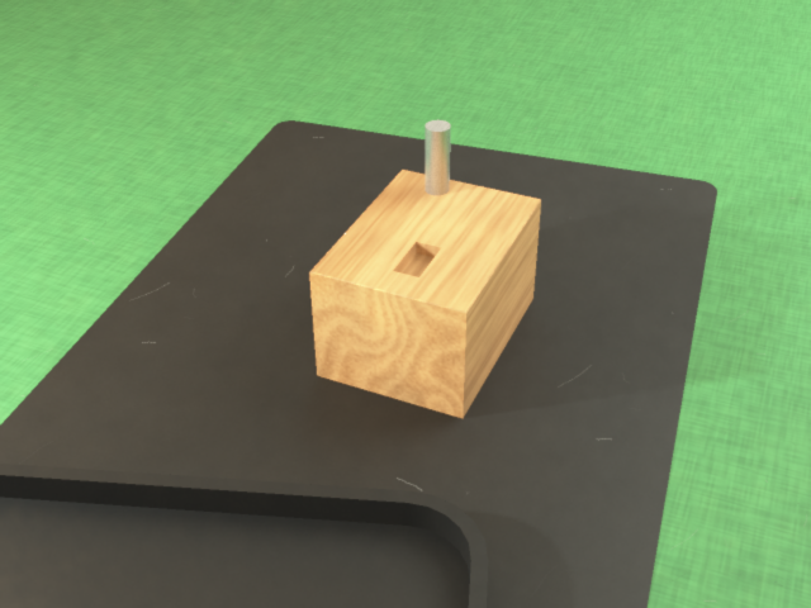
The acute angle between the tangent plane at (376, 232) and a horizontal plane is 0 deg.
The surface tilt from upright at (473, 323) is 0 deg.
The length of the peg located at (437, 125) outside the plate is 4 cm.
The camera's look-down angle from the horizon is 37 deg.
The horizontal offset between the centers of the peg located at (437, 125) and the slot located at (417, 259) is 6 cm.
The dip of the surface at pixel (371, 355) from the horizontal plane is 90 deg.
